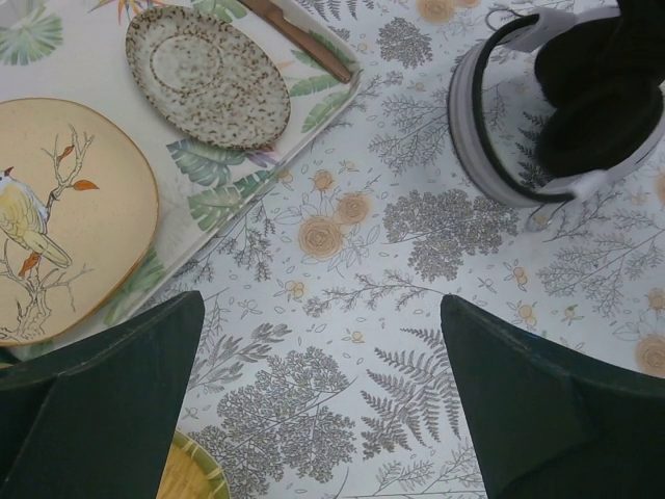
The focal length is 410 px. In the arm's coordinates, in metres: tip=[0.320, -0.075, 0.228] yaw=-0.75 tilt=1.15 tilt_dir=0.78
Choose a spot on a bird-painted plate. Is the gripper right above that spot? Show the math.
Bird-painted plate: pixel (62, 208)
Going straight down, the gripper lands at: (300, 340)
Gap right in the picture ≈ -0.204 m
Gap up in the picture ≈ 0.105 m
Picture right, in the arm's axes = (cos(yaw), sin(yaw)) = (cos(-0.75), sin(-0.75)) = (0.732, -0.682)
Picture up, in the arm's axes = (-sin(yaw), cos(yaw)) = (0.682, 0.732)
Move = gap right × picture right + gap up × picture up = -0.204 × (0.732, -0.682) + 0.105 × (0.682, 0.732) = (-0.078, 0.216) m
Goal = tip + move = (0.320, -0.075) + (-0.078, 0.216) = (0.242, 0.141) m
Length of the move = √((-0.078)² + 0.216²) = 0.230 m
Lined up (within 0.02 m)? 0.230 ≥ 0.02, so no
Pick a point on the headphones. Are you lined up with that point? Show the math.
Headphones: pixel (480, 146)
Going straight down, the gripper lands at: (300, 340)
Gap right in the picture ≈ 0.129 m
Gap up in the picture ≈ 0.138 m
Picture right, in the arm's axes = (cos(yaw), sin(yaw)) = (cos(-0.75), sin(-0.75)) = (0.732, -0.682)
Picture up, in the arm's axes = (-sin(yaw), cos(yaw)) = (0.682, 0.732)
Move = gap right × picture right + gap up × picture up = 0.129 × (0.732, -0.682) + 0.138 × (0.682, 0.732) = (0.189, 0.013) m
Goal = tip + move = (0.320, -0.075) + (0.189, 0.013) = (0.509, -0.062) m
Length of the move = √(0.189² + 0.013²) = 0.189 m
Lined up (within 0.02 m)? 0.189 ≥ 0.02, so no
